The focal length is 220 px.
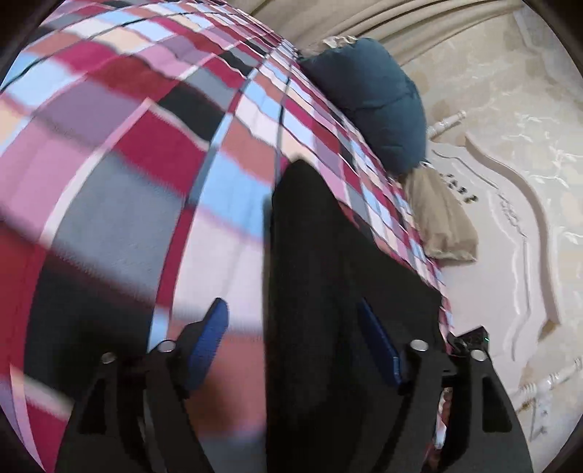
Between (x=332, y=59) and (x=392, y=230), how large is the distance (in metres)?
0.488

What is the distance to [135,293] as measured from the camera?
8.1 centimetres

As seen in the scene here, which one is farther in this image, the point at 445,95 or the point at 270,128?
the point at 445,95

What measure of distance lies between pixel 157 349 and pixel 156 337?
16 millimetres

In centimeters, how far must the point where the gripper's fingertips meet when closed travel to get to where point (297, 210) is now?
6.5

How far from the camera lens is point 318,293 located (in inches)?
5.29

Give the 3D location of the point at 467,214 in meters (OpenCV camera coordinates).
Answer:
(0.816, -0.135, 0.799)

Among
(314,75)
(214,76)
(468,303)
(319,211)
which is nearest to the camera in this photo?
(319,211)

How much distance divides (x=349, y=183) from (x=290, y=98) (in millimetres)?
182

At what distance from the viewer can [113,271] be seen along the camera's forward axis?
0.075 m

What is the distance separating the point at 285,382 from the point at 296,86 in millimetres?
505

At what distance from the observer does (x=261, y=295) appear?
13.7cm

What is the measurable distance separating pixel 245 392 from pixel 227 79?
306mm

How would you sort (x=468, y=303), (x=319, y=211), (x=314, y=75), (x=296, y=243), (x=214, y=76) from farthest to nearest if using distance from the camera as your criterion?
(x=468, y=303) → (x=314, y=75) → (x=214, y=76) → (x=319, y=211) → (x=296, y=243)

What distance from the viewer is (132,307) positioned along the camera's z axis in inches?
3.04

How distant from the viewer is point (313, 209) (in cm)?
16.2

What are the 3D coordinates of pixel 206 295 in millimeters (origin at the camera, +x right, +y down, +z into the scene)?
(-45, 28, 110)

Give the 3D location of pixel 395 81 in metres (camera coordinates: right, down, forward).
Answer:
(0.314, -0.496, 0.496)

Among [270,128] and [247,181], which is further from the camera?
[270,128]

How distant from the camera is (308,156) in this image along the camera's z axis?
0.917 ft

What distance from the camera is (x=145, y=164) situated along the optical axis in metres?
0.105

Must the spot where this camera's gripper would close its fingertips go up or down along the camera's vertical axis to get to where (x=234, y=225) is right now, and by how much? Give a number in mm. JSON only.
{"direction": "up", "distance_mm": 46}

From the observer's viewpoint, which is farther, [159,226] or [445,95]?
[445,95]

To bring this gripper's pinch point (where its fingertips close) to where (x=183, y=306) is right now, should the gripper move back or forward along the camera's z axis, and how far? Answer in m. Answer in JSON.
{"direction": "back", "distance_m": 0.033}

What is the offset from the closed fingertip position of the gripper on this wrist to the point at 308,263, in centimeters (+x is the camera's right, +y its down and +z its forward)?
(1.0, -2.2, 1.1)

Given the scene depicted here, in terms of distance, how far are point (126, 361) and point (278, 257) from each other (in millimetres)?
108

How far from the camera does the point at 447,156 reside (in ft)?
3.197
